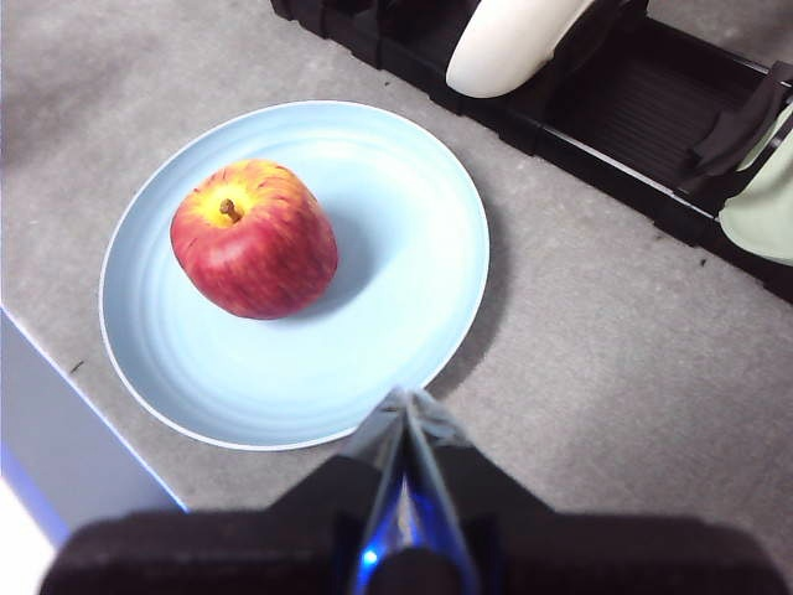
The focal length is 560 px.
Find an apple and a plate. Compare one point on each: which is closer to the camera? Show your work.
Apple: pixel (253, 238), depth ≈ 23.8 cm
Plate: pixel (397, 285), depth ≈ 29.7 cm
Depths: 23.8 < 29.7
Answer: apple
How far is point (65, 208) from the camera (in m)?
0.345
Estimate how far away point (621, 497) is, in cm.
24.4
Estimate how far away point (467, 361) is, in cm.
27.8
